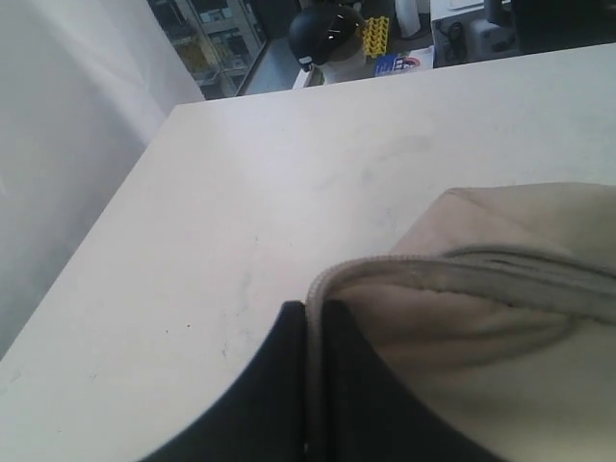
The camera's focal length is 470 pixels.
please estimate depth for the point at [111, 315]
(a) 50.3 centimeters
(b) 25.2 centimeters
a

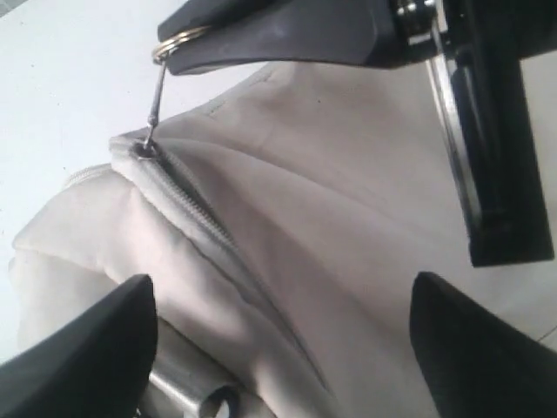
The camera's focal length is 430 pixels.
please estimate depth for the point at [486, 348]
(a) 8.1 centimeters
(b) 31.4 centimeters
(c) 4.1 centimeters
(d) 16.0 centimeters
a

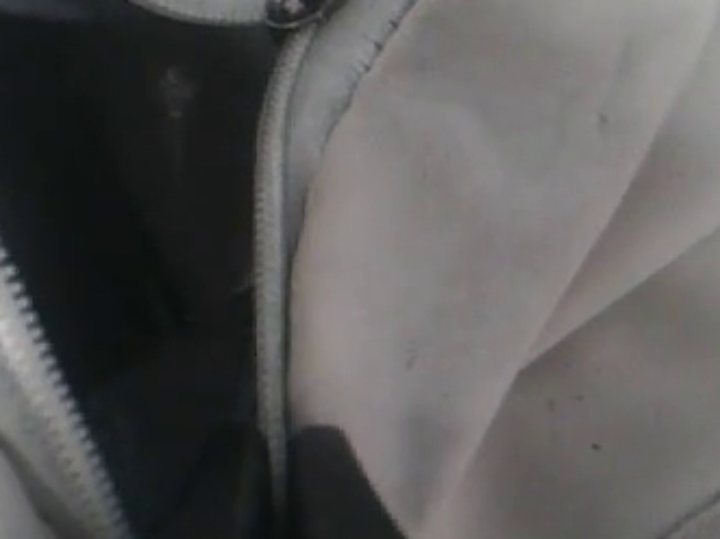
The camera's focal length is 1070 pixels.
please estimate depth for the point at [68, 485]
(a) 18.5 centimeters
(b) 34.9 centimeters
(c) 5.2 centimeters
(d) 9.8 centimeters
d

